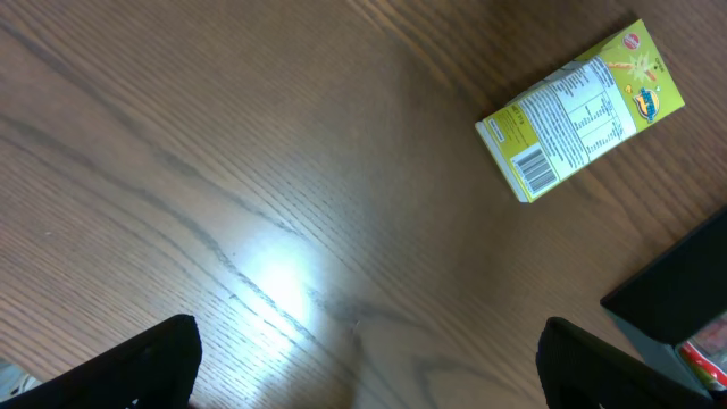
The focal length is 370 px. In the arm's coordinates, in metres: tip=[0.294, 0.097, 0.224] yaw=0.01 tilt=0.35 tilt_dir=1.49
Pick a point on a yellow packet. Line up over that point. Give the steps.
Yellow packet: at (609, 94)
Where the gripper would land: (356, 213)
Error right in the image ≈ 0.197 m
Error up in the image ≈ 0.099 m
Image right, in the arm's axes = (cos(yaw), sin(yaw)) = (cos(0.01), sin(0.01)) = (1.000, 0.010)
Image up, in the arm's axes = (-sin(yaw), cos(yaw)) = (-0.010, 1.000)
Move = error right × image right + error up × image up = 0.197 × (1.000, 0.010) + 0.099 × (-0.010, 1.000) = (0.196, 0.101) m
Target = tip + move = (0.294, 0.097) + (0.196, 0.101) = (0.490, 0.198) m
Distance to move = √(0.196² + 0.101²) = 0.220 m
Lined up already (within 0.02 m)? 0.220 ≥ 0.02, so no
